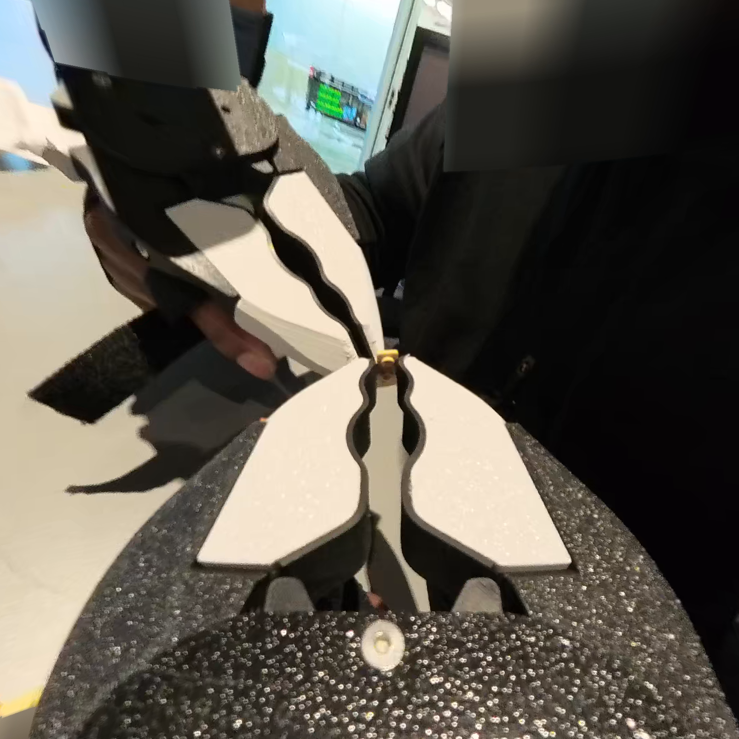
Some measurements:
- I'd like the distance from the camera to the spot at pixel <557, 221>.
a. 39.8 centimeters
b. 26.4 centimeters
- b.
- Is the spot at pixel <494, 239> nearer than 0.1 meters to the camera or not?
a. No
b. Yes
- a.
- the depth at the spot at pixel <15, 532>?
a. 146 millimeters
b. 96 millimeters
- a.
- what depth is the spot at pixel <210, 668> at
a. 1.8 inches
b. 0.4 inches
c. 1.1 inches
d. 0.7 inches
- a.
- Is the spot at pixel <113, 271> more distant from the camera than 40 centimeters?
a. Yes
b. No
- b.
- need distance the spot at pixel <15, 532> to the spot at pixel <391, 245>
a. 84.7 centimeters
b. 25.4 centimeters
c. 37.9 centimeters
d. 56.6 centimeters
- c.
